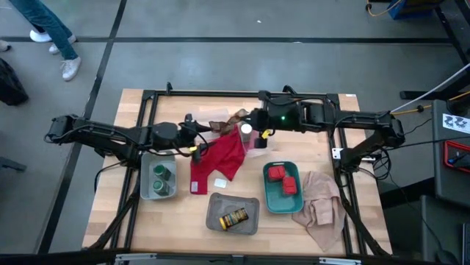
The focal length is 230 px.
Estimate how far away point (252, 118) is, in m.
0.676
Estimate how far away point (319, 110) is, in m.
0.634
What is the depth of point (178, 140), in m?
0.792
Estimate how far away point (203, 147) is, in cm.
81.3
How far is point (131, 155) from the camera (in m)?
0.907
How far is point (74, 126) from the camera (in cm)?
69.5
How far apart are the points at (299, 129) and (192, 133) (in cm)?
33.4
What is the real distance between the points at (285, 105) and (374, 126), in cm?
26.0
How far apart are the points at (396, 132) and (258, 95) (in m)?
0.413
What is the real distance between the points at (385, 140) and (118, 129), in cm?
80.9
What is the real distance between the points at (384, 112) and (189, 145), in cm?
60.3
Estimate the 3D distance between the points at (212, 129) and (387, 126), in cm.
55.4
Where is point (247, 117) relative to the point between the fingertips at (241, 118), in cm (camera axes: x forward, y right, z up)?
-2.5, 1.9, 0.3
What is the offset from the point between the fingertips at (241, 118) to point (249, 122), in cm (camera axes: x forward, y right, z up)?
-3.3, 2.5, -1.4
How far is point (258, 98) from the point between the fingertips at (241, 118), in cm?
10.7
